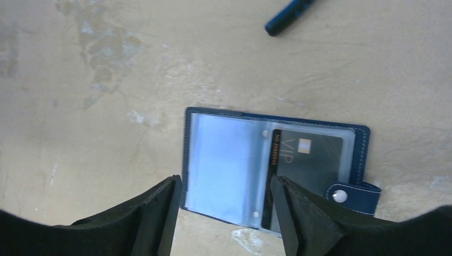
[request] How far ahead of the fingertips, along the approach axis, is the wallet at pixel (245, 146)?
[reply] 0.045 m.
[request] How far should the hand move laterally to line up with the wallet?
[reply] Right: 0.015 m.
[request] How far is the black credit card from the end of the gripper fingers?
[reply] 0.070 m.
